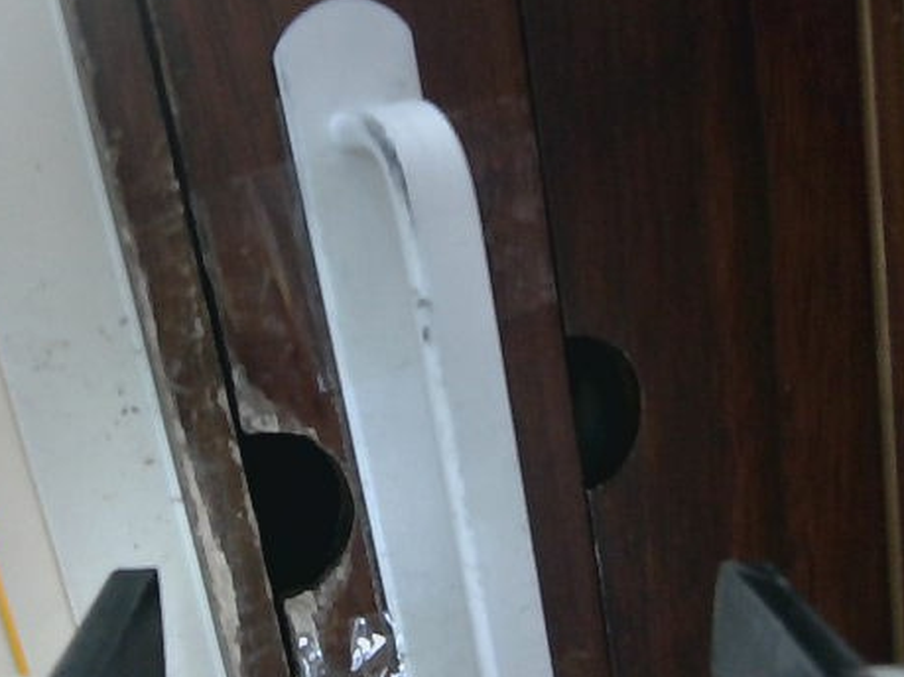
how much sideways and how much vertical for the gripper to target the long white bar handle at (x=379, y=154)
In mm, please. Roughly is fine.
10 millimeters to the left, 70 millimeters up
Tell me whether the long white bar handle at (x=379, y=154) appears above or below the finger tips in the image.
above
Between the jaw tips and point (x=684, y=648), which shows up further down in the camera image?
point (x=684, y=648)
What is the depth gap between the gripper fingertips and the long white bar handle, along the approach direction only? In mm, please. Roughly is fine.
16 millimeters
